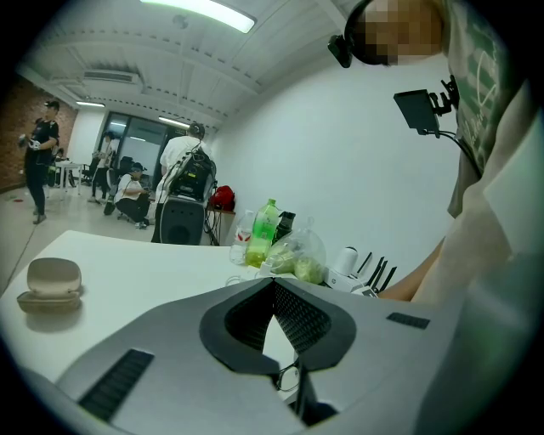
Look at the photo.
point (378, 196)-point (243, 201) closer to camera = point (378, 196)
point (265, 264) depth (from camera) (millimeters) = 434
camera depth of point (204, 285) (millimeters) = 346
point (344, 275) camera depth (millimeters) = 448
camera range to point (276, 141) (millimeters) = 1194
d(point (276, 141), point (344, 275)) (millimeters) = 1267
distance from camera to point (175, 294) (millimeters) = 270
